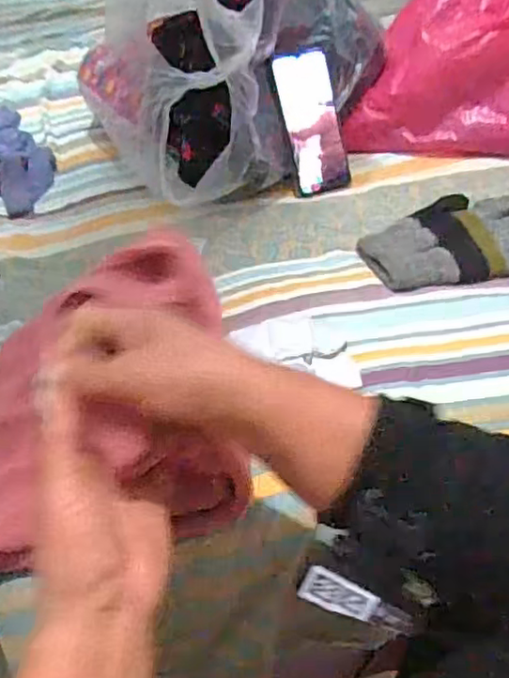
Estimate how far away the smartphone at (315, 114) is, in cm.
75.4
